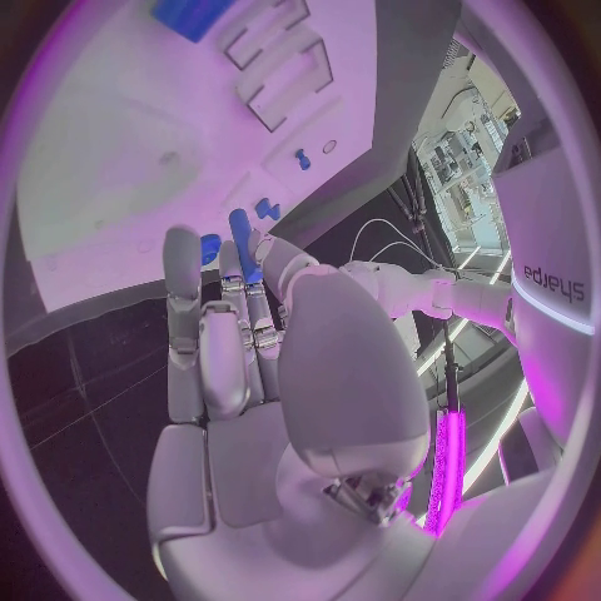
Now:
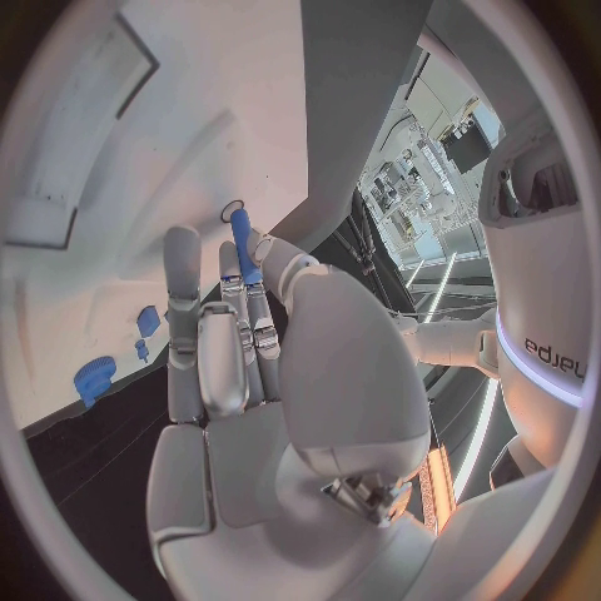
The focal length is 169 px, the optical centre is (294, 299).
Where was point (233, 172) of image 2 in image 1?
[333, 124]
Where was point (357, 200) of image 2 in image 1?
[412, 161]
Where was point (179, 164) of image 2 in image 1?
[314, 115]
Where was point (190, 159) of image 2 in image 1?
[318, 114]
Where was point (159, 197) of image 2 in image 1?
[301, 128]
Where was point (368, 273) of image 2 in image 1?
[417, 232]
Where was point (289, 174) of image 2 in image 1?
[360, 130]
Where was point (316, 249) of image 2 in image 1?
[370, 202]
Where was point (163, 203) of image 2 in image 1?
[301, 132]
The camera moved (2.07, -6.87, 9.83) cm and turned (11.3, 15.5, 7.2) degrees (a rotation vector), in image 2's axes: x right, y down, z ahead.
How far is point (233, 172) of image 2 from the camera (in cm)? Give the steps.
Match in image 1: (333, 124)
Lens distortion: too large to triangulate
Depth by eye ~ 9.8 cm
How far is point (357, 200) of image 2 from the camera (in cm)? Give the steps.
Match in image 1: (412, 161)
Lens distortion: too large to triangulate
Depth by eye ~ 56.6 cm
